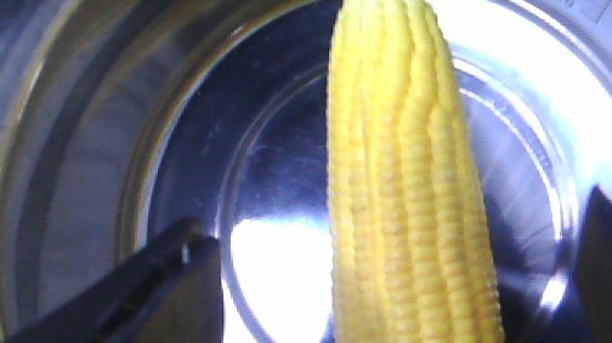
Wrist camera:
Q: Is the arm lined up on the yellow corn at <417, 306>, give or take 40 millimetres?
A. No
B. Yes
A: B
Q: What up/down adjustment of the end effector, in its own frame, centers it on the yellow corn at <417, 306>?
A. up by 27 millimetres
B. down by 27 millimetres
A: B
